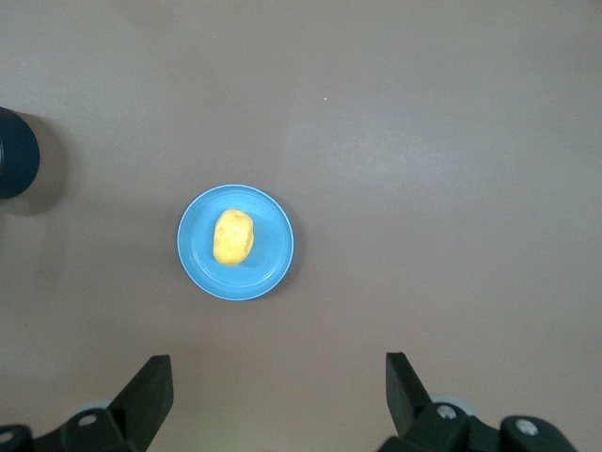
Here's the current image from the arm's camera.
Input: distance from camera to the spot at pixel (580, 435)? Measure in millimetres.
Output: 655
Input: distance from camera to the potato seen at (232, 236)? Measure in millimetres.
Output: 577
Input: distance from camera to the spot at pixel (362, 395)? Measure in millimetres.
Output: 664
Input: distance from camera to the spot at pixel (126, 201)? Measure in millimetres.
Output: 638
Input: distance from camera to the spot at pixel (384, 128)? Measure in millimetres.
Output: 603
